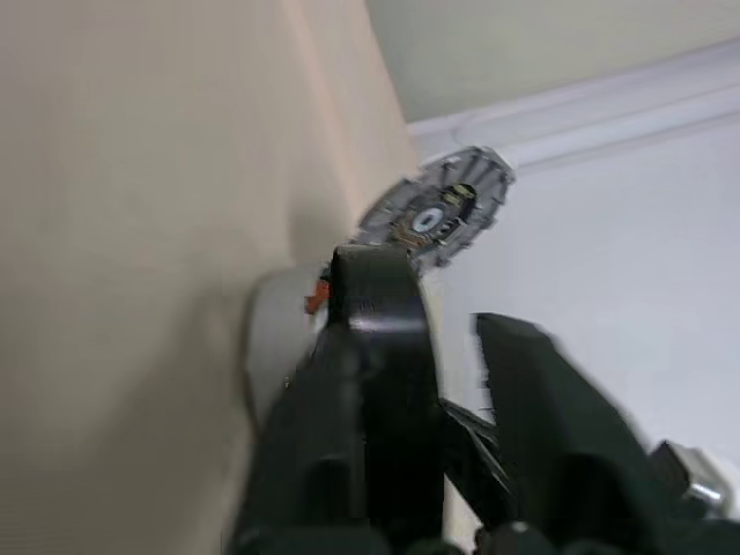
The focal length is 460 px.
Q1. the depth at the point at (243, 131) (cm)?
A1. About 18.7 cm from the camera.

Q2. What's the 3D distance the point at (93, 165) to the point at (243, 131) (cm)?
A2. Looks like 9.1 cm.

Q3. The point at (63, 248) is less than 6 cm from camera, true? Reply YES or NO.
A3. NO

